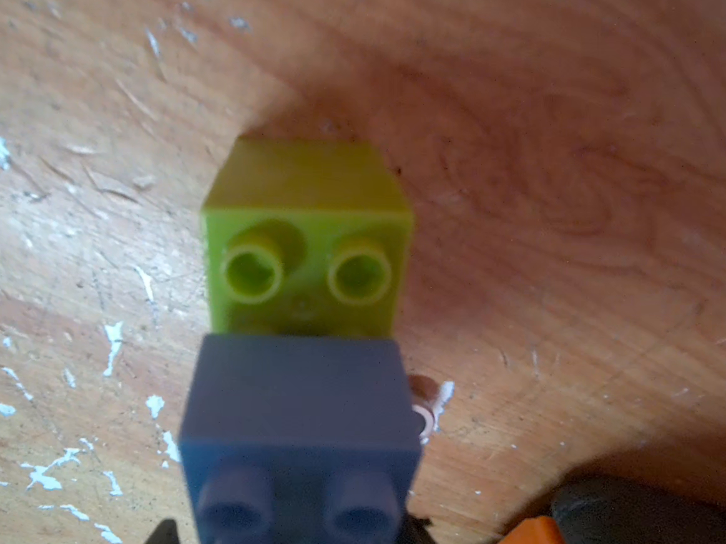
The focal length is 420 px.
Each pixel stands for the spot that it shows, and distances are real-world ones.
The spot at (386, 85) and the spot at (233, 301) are 5.4 centimeters apart.
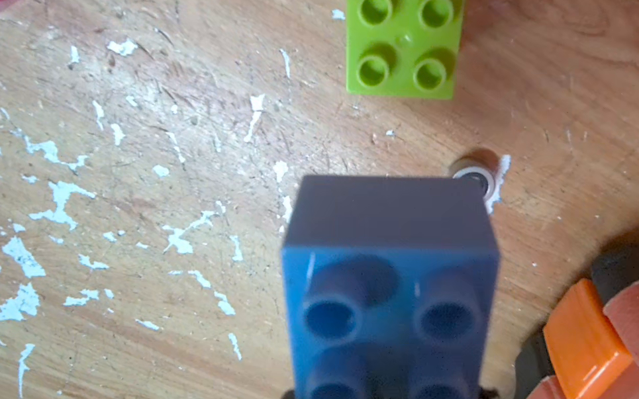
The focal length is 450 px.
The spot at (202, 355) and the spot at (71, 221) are 9.3 centimeters apart.
